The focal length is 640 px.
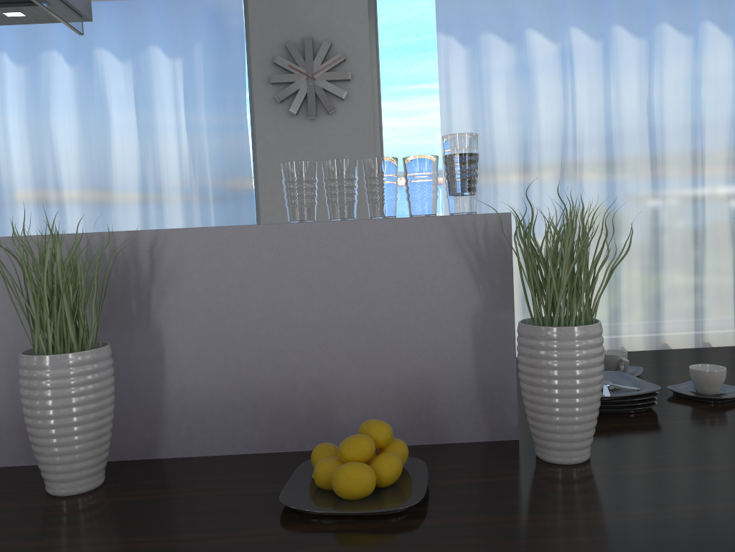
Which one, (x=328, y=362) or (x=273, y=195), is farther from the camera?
(x=273, y=195)

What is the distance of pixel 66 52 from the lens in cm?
404

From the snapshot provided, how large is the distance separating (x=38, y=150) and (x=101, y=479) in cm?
360

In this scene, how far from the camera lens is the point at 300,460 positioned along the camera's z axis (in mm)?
1198

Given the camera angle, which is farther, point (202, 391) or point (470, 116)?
point (470, 116)

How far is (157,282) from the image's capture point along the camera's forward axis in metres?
1.23

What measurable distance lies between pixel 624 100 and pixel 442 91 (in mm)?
1189

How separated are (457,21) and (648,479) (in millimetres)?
3622

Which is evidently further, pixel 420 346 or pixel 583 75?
pixel 583 75

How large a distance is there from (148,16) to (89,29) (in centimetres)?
38

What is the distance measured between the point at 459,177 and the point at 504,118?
3072 millimetres

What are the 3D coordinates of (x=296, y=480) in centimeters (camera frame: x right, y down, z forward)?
(-12, 34, 105)

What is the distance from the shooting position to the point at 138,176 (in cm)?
409

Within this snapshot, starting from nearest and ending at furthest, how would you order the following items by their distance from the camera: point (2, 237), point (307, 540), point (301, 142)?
point (307, 540) < point (2, 237) < point (301, 142)

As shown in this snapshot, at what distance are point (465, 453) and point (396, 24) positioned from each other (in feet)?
12.1

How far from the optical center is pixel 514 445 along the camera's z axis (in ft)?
4.00

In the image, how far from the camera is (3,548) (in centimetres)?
90

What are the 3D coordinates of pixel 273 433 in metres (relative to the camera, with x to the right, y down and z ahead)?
(-0.18, 0.31, 1.25)

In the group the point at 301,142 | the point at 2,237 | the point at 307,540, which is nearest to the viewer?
the point at 307,540

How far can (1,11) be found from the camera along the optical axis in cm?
202

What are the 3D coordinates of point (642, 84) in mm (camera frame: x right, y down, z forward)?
(1776, -1234, 4106)

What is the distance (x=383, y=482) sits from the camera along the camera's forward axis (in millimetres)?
1003

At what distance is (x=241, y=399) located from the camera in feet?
4.08
